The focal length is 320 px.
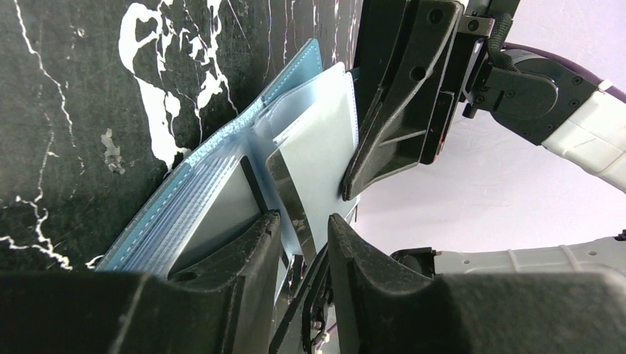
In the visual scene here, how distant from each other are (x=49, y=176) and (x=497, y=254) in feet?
1.36

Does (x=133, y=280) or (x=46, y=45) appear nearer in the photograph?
(x=133, y=280)

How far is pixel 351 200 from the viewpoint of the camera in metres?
0.19

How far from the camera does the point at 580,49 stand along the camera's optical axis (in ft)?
1.65

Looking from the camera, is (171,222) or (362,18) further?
(362,18)

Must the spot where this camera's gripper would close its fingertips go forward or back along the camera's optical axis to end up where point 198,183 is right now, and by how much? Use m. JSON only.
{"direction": "back", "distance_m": 0.044}

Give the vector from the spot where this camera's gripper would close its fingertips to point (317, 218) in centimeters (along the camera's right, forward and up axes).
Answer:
(0.7, 1.4, -0.2)

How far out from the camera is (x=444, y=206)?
65.3 cm

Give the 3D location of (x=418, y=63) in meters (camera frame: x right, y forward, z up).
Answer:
(0.064, 0.182, 0.067)

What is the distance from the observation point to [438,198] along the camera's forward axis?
0.65 meters

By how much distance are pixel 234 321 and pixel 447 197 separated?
0.65 metres

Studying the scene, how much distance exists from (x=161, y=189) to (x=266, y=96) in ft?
0.18

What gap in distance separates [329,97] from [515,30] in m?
0.55

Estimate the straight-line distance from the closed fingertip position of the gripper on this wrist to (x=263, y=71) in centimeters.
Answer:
8.6

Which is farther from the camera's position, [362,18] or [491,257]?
[491,257]

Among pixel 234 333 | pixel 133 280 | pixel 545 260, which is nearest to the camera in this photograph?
pixel 133 280

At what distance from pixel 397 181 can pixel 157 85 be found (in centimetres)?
61.0

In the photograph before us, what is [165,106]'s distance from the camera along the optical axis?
0.11 meters

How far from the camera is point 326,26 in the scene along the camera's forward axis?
0.30m

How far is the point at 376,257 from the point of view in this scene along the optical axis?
0.09 m

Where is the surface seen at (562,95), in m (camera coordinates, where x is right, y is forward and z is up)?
(0.198, 0.244, 0.066)

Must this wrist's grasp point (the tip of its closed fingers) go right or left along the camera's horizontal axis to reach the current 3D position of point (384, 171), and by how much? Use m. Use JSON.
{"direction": "right", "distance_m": 0.051}

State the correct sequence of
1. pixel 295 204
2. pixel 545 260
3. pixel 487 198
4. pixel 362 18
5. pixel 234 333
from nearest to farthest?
pixel 234 333 → pixel 295 204 → pixel 362 18 → pixel 545 260 → pixel 487 198

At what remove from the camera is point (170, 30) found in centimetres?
10.3

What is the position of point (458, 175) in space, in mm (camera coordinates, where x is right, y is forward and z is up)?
(296, 621, 10)

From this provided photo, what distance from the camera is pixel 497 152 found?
58.6 centimetres

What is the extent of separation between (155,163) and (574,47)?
65.7cm
